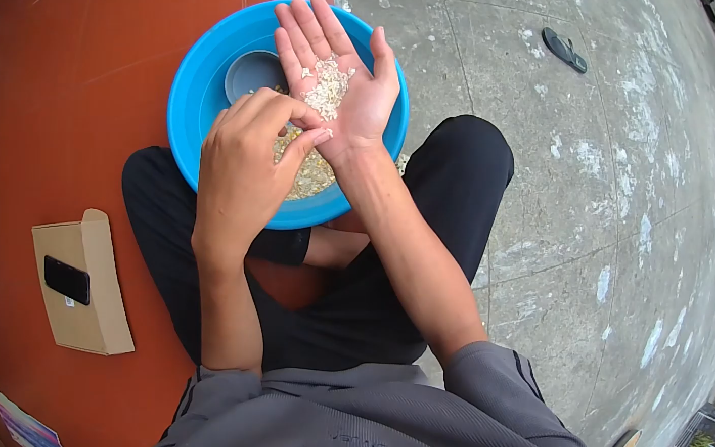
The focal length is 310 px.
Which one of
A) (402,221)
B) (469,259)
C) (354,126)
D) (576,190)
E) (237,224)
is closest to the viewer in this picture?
(237,224)

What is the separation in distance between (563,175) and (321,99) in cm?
105.9

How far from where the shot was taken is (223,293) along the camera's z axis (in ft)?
0.91

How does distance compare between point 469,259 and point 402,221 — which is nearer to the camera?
point 402,221

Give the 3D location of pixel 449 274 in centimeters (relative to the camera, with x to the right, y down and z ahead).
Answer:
(10.4, 5.8, 33.8)

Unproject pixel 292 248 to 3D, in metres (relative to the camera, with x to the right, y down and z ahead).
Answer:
(-0.108, 0.043, 0.512)

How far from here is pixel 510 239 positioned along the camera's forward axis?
950mm

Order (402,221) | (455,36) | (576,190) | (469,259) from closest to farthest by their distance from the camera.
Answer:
(402,221), (469,259), (455,36), (576,190)

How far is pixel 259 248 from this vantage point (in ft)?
1.73

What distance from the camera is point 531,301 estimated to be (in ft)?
3.24

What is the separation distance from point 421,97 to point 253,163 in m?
0.79

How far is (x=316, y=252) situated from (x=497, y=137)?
1.119 ft

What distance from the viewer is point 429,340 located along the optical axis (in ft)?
1.21

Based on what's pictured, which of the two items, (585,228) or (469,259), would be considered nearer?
(469,259)

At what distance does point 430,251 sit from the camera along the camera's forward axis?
1.085 ft

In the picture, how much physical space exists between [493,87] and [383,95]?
843 millimetres

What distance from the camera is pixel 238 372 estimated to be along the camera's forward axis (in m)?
0.35

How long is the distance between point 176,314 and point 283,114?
16.26 inches

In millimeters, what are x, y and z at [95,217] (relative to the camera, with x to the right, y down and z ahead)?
(-545, -1, 479)

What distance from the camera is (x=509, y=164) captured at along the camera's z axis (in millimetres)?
381

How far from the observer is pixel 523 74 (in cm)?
91.7

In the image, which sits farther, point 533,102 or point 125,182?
point 533,102

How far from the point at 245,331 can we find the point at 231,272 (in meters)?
0.11
